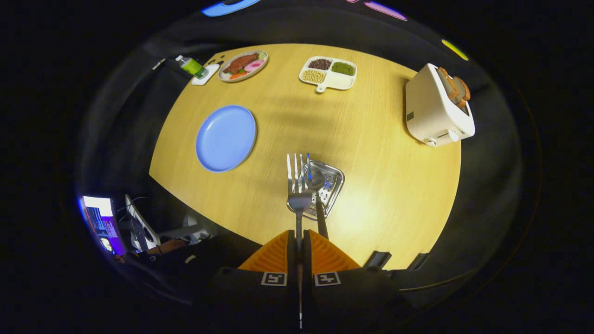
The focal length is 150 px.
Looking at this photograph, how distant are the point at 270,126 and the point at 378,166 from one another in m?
0.289

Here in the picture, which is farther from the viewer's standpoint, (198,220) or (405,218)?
(198,220)

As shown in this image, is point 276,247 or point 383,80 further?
point 383,80

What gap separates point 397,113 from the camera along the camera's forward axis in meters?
0.318

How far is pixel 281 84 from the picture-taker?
377 mm

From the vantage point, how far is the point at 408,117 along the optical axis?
281 mm

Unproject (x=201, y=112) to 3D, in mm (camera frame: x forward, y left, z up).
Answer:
(415, 354, 245)

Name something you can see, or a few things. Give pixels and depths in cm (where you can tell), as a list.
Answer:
- round blue plate (226, 137): 37.8 cm
- square silver wire cutlery holder (330, 187)
- shiny silver fork (298, 185)
- small green bottle (192, 66)
- round pale wooden desk (385, 185): 31.6 cm
- white toaster (435, 109)

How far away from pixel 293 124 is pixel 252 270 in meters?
0.356

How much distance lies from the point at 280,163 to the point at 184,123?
1.456 feet

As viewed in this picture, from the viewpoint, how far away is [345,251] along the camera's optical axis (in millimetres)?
320

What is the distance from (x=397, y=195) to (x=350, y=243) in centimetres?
17.2

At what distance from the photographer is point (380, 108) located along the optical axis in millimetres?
327

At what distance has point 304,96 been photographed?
0.362 m

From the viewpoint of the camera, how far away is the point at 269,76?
0.387 metres

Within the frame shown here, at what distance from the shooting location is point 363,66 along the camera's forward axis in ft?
1.126

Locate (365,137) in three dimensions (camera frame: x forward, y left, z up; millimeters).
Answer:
(331, -155, 98)

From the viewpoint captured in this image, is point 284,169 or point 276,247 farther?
point 284,169
